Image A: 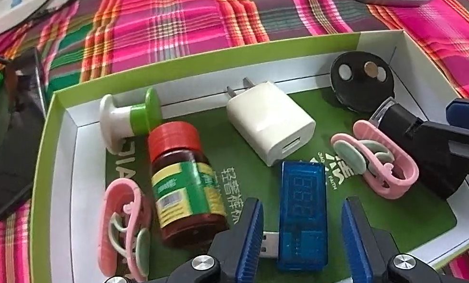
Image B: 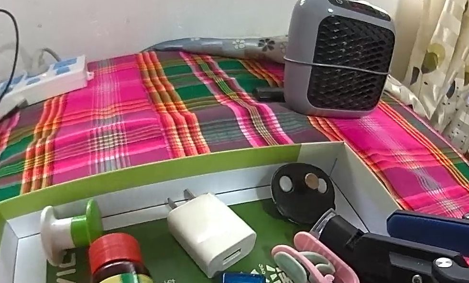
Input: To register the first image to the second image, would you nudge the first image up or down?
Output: down
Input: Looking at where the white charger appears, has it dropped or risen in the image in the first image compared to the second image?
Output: risen
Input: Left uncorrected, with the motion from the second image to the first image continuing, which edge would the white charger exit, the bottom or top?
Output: top
